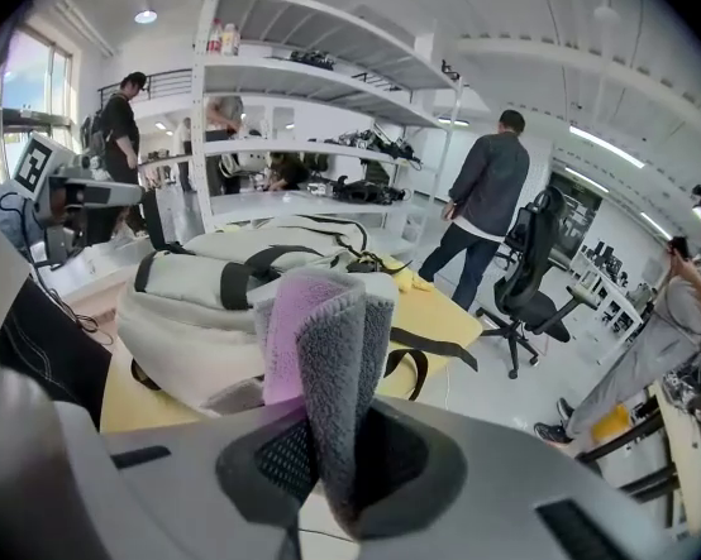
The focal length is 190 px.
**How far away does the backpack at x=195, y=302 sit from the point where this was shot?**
0.140 m.

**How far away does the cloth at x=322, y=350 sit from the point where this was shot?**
0.068 m.

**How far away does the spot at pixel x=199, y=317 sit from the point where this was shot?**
0.129 m.

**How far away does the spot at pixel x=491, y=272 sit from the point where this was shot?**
2.381 m.

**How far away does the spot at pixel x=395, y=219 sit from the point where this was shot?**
2.457 m.

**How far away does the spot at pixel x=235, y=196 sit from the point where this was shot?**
1.253 m.

